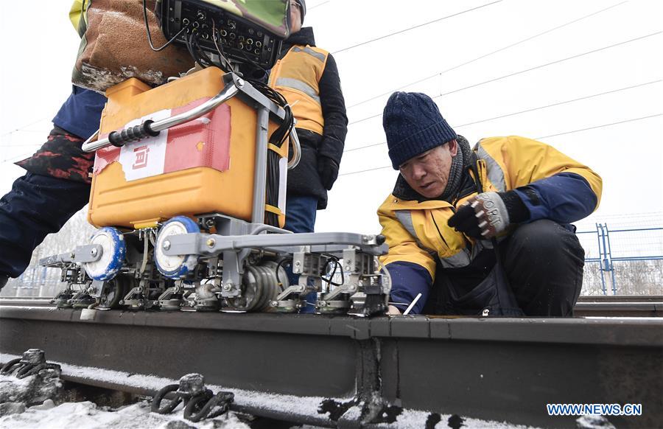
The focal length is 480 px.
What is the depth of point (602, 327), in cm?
74.7
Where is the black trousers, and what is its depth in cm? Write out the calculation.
Position in the image: (524, 273)
Opposite edges: (429, 298), (583, 258)
Size in the image = √((583 - 429)² + (298 - 258)²) = 159 px
Actual size ≈ 40.8 cm
Depth = focal length × actual size / size in the image = 480 × 40.8 / 159 = 123.2 cm
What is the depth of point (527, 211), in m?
1.22
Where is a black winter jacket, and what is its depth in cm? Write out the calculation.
Position in the image: (314, 140)
Opposite edges: (311, 28), (317, 206)
Size in the image = √((317 - 311)² + (206 - 28)²) = 178 px
Actual size ≈ 67.2 cm
Depth = focal length × actual size / size in the image = 480 × 67.2 / 178 = 181.2 cm
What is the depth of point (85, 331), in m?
1.31
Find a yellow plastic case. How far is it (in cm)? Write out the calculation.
Position in the image: (182, 182)
Opposite edges: (90, 197), (272, 121)
Size in the image = √((272 - 90)² + (197 - 121)²) = 197 px
Actual size ≈ 50.8 cm
Depth = focal length × actual size / size in the image = 480 × 50.8 / 197 = 123.8 cm
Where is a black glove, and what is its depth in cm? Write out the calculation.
Position in the image: (488, 214)
Opposite edges: (449, 225), (524, 205)
Size in the image = √((524 - 449)² + (225 - 205)²) = 78 px
Actual size ≈ 19.7 cm
Depth = focal length × actual size / size in the image = 480 × 19.7 / 78 = 121.2 cm
